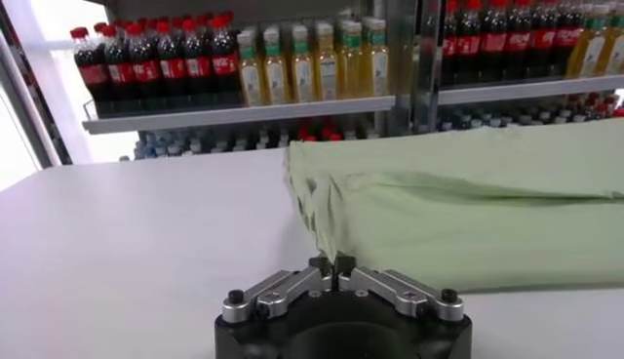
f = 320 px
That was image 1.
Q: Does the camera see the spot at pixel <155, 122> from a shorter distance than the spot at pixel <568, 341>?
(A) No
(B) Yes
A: A
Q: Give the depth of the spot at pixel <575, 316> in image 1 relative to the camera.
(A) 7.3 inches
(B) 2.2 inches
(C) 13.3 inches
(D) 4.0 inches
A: A
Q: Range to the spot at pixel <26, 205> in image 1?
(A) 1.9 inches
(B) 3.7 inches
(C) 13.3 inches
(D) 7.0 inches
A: C
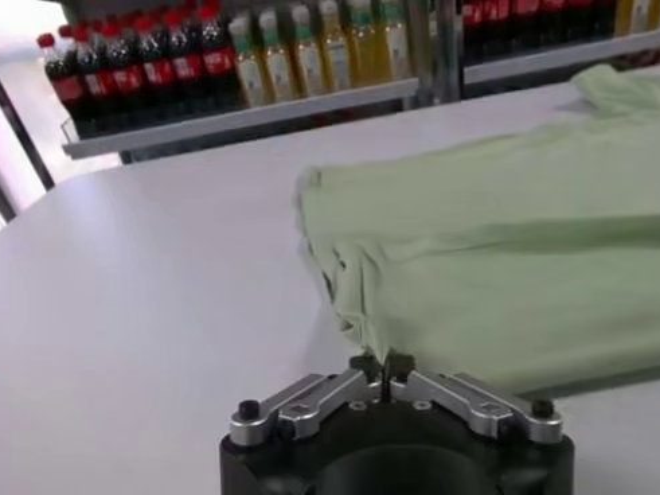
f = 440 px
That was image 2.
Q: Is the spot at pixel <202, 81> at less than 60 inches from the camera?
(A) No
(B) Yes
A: B
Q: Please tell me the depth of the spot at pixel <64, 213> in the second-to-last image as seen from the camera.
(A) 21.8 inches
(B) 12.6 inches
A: B
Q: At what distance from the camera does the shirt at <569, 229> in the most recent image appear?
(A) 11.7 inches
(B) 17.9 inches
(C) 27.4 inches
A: A
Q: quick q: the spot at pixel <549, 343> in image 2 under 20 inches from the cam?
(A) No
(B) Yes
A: B
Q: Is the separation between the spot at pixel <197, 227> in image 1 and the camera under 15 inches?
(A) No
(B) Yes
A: B
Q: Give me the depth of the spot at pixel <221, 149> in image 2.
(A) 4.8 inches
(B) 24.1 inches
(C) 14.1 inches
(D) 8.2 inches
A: B
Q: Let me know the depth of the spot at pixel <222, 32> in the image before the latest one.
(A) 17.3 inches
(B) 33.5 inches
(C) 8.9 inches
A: B
